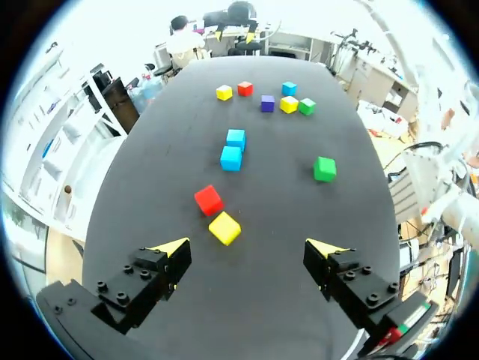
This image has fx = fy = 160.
Query: Not the length, the width: how wide is the yellow cube near (223,226)? Measure in cm. Roughly is fine.
Result: 4 centimeters
Query: So how far away from us is the green cube near (325,166) in this picture? Measure in cm. Roughly is fine.
Result: 24 centimeters
Query: Grasp planning: width of the small light-blue cube near (230,160)? Measure in cm. Roughly is fine.
Result: 3 centimeters
Query: Estimate the camera's range to the red cube near (210,202). Measure in cm. Roughly is fine.
Result: 22 centimeters
Query: Give me the range from the camera to the yellow cube near (223,226). Measure in cm. Roughly is fine.
Result: 20 centimeters
Query: What's the 3D distance the small light-blue cube near (230,160) to the yellow cube near (223,226)? Measure in cm. Roughly is fine.
Result: 11 centimeters
